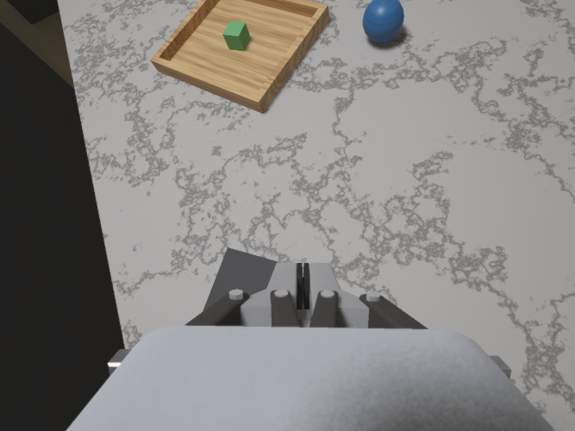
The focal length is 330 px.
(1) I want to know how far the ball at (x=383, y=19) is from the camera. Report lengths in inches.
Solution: approximately 11.3 inches
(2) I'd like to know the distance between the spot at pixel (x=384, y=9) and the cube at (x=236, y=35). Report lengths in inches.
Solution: approximately 5.5 inches
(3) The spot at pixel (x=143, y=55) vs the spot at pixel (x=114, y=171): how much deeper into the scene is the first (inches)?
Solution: approximately 2.2 inches
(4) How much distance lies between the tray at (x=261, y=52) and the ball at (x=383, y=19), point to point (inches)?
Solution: approximately 4.7 inches
